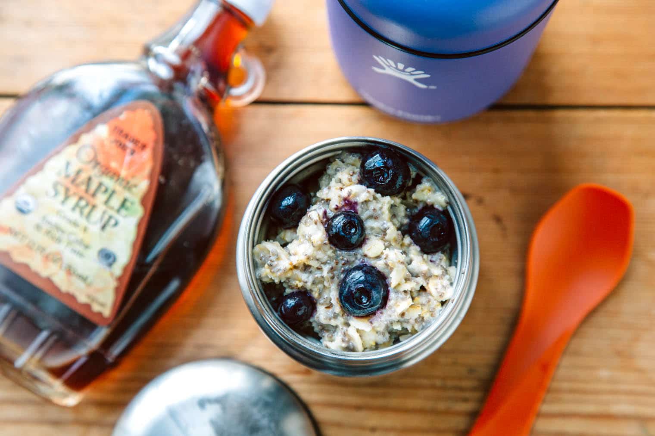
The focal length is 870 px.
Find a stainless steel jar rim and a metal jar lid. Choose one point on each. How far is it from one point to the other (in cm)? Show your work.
Stainless steel jar rim: at (356, 359), depth ≈ 27.8 cm
Metal jar lid: at (216, 404), depth ≈ 35.4 cm
Offset across the image ≈ 6.2 cm
Depth offset = 35.4 − 27.8 = 7.6 cm
Straight-line distance = √(offset across the image² + depth offset²) = √(6.2² + 7.6²) = 9.8 cm
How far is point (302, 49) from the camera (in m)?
0.37
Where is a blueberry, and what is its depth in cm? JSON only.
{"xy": [363, 291], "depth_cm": 27.9}
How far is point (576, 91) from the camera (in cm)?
36.5
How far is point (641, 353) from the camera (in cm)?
35.8
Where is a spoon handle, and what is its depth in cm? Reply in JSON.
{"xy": [521, 381], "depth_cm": 34.7}
